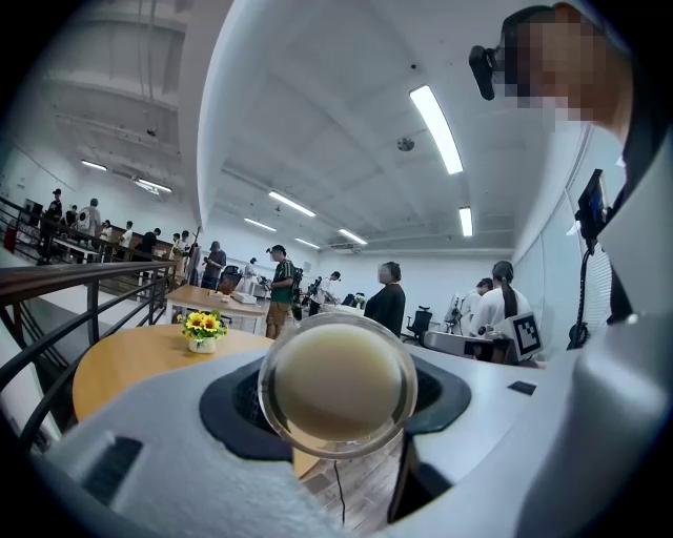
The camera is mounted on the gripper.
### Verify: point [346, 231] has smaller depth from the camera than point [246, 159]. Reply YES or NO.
NO.

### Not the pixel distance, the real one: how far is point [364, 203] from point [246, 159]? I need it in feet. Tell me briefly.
Best guess: 10.9 ft.

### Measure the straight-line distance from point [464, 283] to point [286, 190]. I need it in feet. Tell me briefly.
Roughly 19.2 ft in a straight line.

